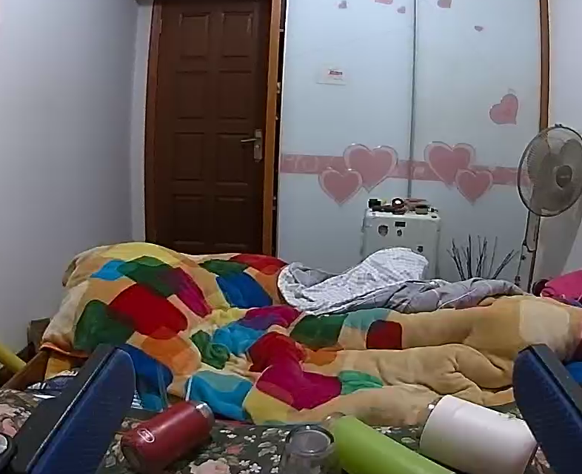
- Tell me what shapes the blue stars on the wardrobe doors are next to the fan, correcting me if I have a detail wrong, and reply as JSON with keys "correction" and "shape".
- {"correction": "The shapes on the wardrobe doors are pink hearts, not blue stars.", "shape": "heart"}
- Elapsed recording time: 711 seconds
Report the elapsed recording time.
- 711 seconds
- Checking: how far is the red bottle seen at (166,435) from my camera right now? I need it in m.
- Close to 0.493m.
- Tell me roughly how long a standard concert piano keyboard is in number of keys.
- A standard piano keyboard has 88 keys.
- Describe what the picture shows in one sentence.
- A bedroom with a colourful blanket on a bed, several bottles lying in front on a floral cloth, and a door, wardrobe and fan behind.
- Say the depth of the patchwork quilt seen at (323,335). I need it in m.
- The patchwork quilt seen at (323,335) sits about 1.021m away.
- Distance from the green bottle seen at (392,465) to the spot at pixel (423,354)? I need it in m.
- Just about 0.477m.
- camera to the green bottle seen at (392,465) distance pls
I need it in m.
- Approximately 0.434m.
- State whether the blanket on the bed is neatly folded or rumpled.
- rumpled
